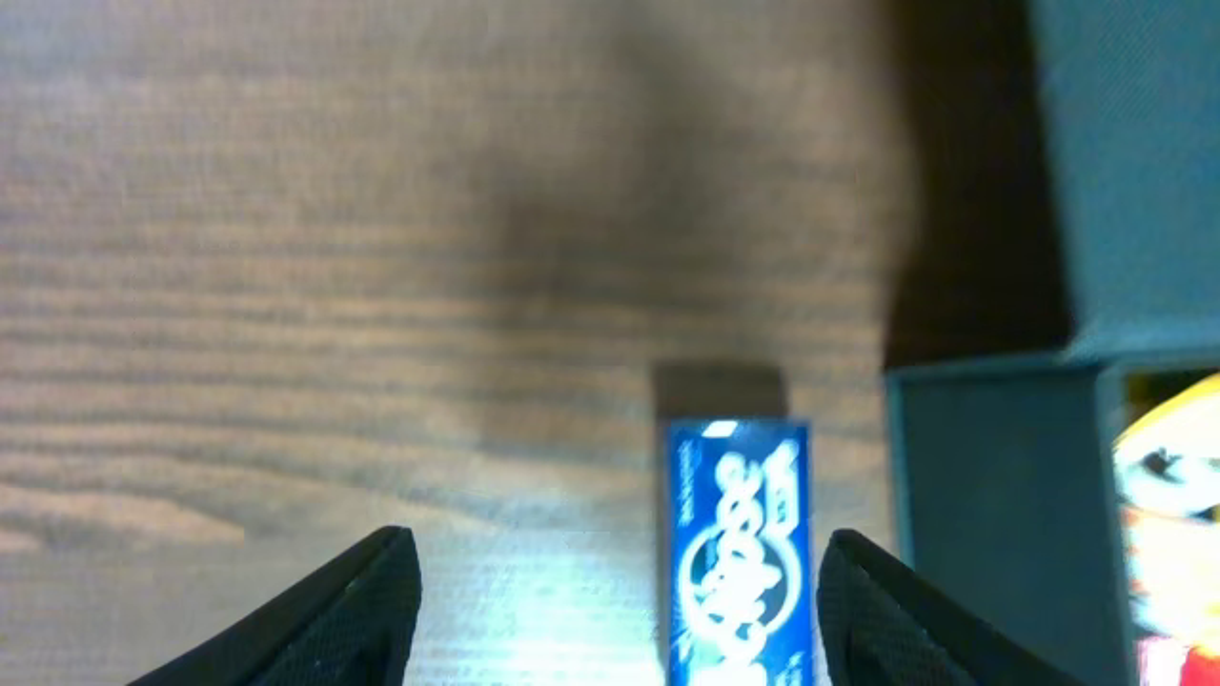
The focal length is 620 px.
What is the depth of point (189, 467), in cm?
18.2
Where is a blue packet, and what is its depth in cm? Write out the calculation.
Pixel: (738, 458)
Endpoints: (672, 553), (809, 552)
Size in pixels = √((809 - 672)² + (553 - 552)²) = 137 px
Physical size ≈ 3.5 cm
Distance from the camera = focal length × physical size / size in pixels = 620 × 3.5 / 137 = 15.8 cm
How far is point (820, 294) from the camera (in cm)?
18.7
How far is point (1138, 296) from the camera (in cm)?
10.4
